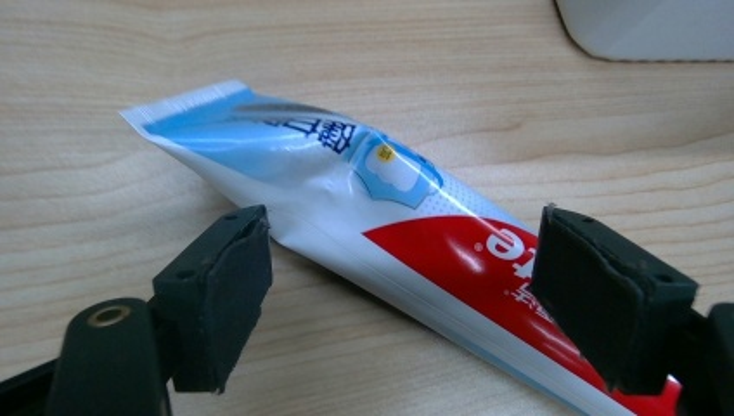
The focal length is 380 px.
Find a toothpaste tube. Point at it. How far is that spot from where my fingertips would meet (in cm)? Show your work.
Where the fingertips would meet: pixel (399, 233), depth ~ 11.4 cm
Toothpaste tube: pixel (373, 212), depth ~ 11.5 cm
Forward = object depth - fingertip depth = 11.5 - 11.4 = 0.1 cm
Right of the fingertips ~ -0.8 cm
Down from the fingertips ~ -0.6 cm
Distance = sqrt(forward**2 + right**2 + down**2) = sqrt(0.1**2 + (-0.8)**2 + (-0.6)**2) = 1.0 cm
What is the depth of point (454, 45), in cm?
17.2
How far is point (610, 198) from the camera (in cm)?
16.4
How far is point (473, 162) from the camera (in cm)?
15.7
